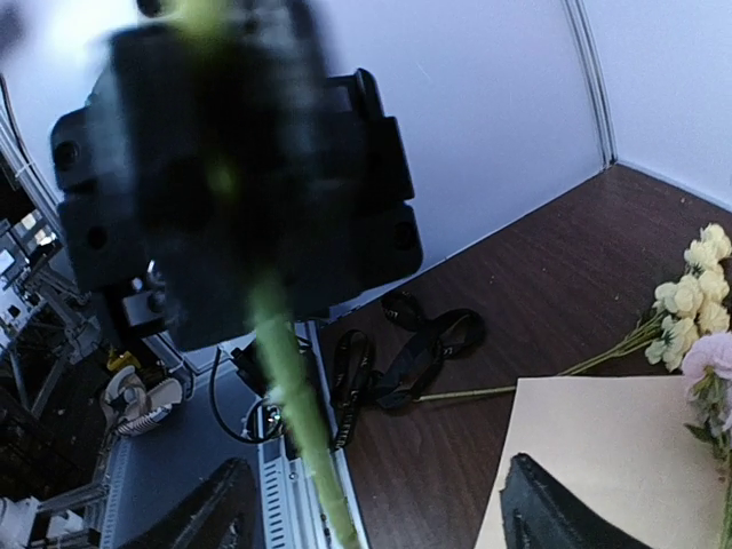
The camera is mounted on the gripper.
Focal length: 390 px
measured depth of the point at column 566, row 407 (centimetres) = 37
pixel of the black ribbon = column 418, row 349
